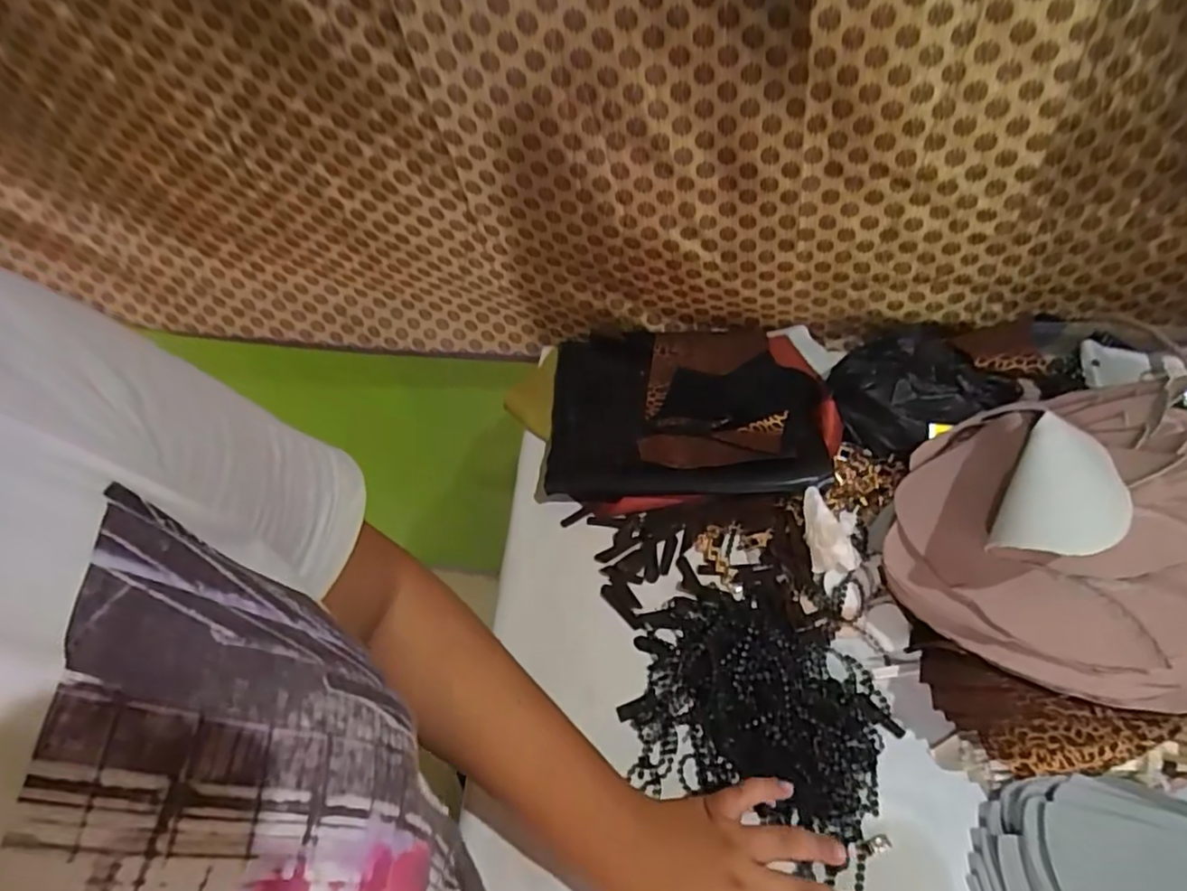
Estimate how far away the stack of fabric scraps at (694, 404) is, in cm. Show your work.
Edges: (550, 413), (824, 400)
Actual size ≈ 26.4 cm
Size in pixels = √((824 - 550)² + (413 - 400)²) = 274 px
Focal length ≈ 630 px
Distance from the camera = focal length × actual size / size in pixels = 630 × 26.4 / 274 = 60.7 cm
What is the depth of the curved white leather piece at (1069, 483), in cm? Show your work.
Edges: (995, 513), (1133, 513)
Actual size ≈ 8.5 cm
Size in pixels = 1133 - 995 = 138 px
Distance from the camera = focal length × actual size / size in pixels = 630 × 8.5 / 138 = 38.8 cm
